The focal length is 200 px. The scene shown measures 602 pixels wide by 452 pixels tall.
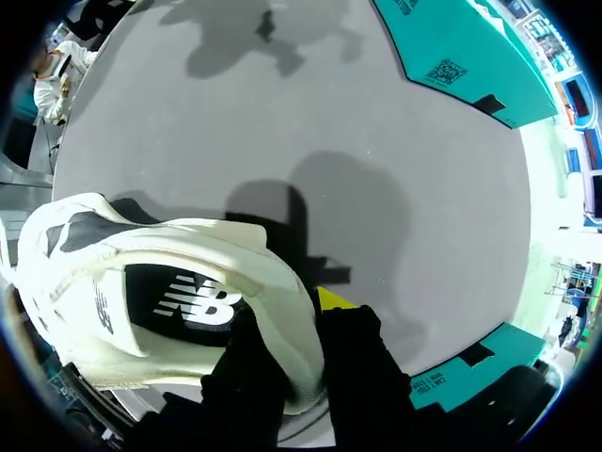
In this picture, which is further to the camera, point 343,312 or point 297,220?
point 297,220

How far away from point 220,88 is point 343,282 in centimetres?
22.9

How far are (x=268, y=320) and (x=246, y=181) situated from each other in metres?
0.129

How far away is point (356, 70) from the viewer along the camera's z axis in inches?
6.74

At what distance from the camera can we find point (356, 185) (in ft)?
0.569

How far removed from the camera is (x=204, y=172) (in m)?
0.163

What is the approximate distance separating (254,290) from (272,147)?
0.132 metres

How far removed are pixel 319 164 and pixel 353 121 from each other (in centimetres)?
5.7

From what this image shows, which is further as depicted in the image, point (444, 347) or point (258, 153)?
point (444, 347)

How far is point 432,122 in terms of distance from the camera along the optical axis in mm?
179

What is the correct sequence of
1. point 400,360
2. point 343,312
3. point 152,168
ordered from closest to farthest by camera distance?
point 343,312 < point 152,168 < point 400,360

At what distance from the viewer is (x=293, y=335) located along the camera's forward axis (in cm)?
6.2

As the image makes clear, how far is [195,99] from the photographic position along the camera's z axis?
16.0 cm

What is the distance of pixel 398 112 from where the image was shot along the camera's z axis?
17.6cm

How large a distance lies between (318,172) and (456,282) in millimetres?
217

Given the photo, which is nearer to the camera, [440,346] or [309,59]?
[309,59]

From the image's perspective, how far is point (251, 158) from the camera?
0.546 ft

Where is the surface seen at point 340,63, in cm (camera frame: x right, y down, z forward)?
(4.2, -17.0, 17.0)

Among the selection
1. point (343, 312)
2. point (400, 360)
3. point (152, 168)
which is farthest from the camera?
point (400, 360)

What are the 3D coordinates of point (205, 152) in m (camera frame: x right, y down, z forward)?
(-0.091, -0.061, 0.163)

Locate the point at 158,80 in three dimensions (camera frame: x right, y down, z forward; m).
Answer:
(-0.181, -0.171, 0.154)

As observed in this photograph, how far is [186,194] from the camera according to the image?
16.3 cm

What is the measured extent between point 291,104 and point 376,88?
97mm
